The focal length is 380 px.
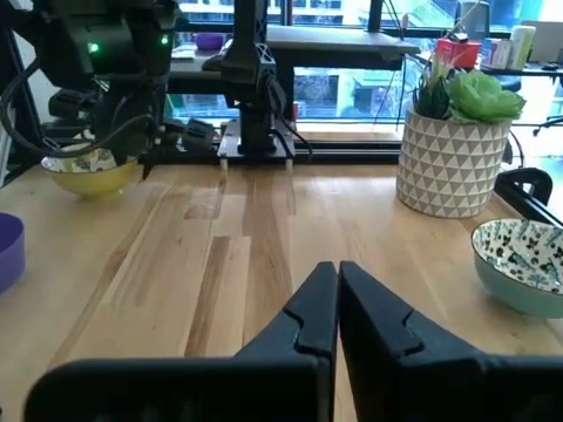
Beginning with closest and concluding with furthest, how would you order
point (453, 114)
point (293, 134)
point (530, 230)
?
point (530, 230) < point (453, 114) < point (293, 134)

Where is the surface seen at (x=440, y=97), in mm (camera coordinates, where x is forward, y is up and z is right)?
(472, 144, 203)

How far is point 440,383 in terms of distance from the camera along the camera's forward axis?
4.2 cm

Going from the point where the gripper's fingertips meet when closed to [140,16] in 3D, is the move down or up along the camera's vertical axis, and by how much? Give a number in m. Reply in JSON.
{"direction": "up", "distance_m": 0.207}

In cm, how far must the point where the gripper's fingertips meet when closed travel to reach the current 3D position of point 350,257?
32.2

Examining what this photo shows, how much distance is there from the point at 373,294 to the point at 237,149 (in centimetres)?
59.6

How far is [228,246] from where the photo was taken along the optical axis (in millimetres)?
440

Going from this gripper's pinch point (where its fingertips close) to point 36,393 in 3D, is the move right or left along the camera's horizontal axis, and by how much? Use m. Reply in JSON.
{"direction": "left", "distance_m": 0.040}

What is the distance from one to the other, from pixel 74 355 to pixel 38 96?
492 millimetres

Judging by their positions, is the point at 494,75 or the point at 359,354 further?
the point at 494,75

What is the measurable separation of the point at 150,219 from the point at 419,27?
134.07 inches

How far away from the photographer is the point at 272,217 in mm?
500

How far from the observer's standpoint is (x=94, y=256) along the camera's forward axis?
0.422 meters

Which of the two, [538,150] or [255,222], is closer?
[255,222]

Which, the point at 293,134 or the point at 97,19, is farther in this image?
the point at 293,134

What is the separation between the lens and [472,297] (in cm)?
36.2

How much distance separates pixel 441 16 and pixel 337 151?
3.115 m

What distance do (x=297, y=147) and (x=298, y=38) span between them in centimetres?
62.2

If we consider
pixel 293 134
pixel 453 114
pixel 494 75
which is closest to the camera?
pixel 453 114

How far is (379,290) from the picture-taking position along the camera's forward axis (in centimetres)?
8.2

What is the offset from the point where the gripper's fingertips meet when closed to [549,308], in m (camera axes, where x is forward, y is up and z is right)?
(0.192, -0.063, 0.207)

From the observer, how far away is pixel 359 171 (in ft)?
2.091

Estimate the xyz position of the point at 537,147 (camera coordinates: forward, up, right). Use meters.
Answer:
(3.250, 0.573, 2.299)

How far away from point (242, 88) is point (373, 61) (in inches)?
26.15

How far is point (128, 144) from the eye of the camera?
1.323ft

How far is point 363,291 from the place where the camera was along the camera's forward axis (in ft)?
0.268

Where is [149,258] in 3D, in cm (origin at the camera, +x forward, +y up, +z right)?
(42.0, -5.2, -14.3)
